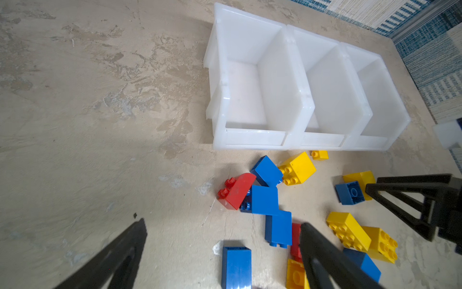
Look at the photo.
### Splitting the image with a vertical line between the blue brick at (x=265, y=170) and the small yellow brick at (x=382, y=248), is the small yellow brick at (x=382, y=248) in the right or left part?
Right

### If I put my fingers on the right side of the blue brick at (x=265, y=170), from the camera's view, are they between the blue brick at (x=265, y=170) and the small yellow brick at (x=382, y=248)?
Yes

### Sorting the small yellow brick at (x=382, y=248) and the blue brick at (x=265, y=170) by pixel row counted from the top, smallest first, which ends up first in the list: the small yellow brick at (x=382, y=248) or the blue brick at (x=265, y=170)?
The blue brick

